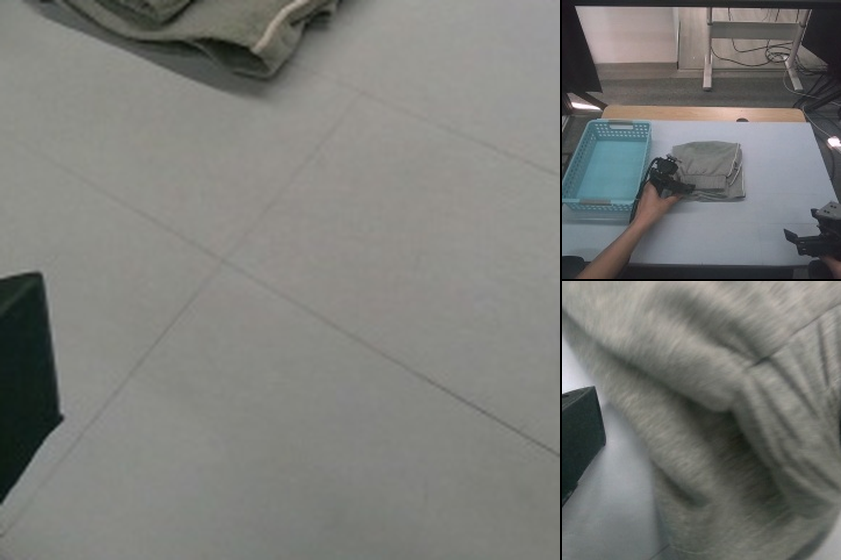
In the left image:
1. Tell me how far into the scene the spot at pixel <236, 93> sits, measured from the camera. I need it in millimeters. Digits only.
256
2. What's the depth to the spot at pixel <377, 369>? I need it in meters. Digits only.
0.193
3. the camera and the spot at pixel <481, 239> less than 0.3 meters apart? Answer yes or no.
Yes.
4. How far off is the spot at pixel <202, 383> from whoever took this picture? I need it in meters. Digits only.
0.197
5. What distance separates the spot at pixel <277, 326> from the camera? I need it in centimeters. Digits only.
20.4
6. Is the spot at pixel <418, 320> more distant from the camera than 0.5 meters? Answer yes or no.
No.
